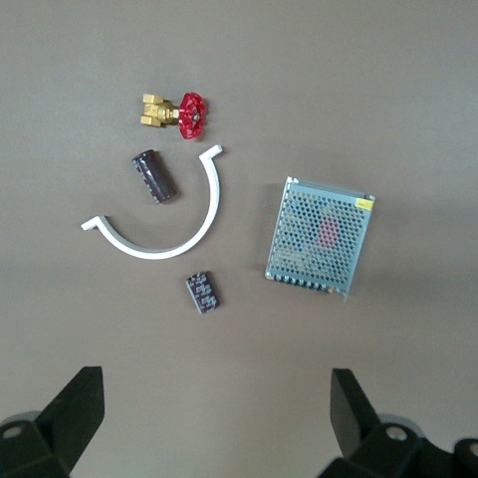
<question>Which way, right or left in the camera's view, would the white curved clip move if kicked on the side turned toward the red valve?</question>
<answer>left</answer>
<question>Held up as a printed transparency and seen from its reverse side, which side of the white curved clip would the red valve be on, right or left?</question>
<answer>left</answer>
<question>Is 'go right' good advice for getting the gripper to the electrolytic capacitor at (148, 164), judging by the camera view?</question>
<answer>no</answer>
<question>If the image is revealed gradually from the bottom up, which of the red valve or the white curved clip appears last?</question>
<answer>the red valve</answer>
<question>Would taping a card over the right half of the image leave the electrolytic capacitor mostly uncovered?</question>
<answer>yes</answer>
